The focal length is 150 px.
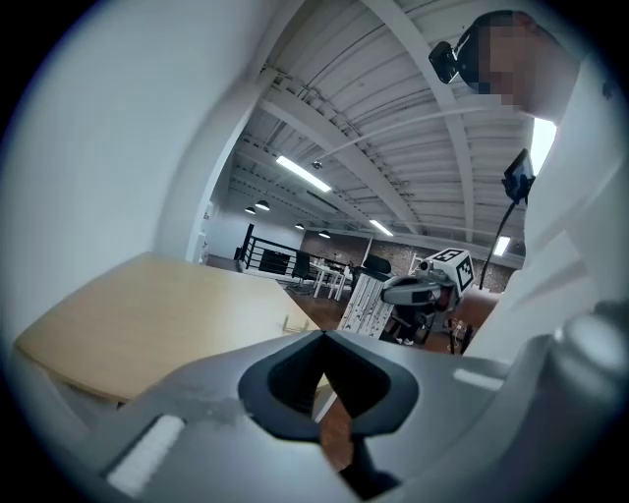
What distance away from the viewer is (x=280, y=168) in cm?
354.3

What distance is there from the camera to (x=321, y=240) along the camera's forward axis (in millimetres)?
5231

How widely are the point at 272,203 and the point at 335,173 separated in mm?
2553

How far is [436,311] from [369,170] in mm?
2909

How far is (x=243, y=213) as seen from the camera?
15.058 feet

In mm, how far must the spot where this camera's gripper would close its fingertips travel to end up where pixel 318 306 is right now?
3230

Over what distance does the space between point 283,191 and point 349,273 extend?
354.9cm

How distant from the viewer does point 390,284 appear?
0.247m

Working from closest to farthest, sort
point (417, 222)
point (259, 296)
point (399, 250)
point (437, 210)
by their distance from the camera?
1. point (259, 296)
2. point (437, 210)
3. point (417, 222)
4. point (399, 250)

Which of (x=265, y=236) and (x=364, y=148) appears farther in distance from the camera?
(x=265, y=236)

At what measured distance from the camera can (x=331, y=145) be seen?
191.7cm

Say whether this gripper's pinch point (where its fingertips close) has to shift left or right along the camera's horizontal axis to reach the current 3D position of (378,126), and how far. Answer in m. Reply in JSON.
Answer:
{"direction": "right", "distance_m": 0.872}

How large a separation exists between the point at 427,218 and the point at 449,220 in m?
0.679

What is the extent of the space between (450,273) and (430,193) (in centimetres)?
368.0

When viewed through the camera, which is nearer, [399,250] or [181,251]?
[181,251]

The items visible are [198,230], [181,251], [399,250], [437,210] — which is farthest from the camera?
[399,250]

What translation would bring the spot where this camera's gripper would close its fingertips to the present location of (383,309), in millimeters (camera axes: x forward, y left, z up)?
(132, -110, -47)

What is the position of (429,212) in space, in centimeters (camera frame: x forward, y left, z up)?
(349.5, -314.1, 114.5)

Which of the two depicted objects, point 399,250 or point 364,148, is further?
point 399,250

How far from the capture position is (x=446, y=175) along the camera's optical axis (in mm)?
2025

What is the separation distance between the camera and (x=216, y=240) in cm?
431.1

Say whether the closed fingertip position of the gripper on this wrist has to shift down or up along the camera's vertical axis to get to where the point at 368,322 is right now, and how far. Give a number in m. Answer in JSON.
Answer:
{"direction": "down", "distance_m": 0.066}

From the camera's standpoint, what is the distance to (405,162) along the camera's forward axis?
7.308 ft

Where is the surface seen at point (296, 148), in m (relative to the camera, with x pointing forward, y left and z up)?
(2.768, 0.446, 2.236)

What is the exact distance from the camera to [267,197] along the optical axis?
4841 mm

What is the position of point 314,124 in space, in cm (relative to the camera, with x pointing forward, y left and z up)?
(167.8, 4.5, 179.8)

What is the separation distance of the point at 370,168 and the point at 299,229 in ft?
10.571
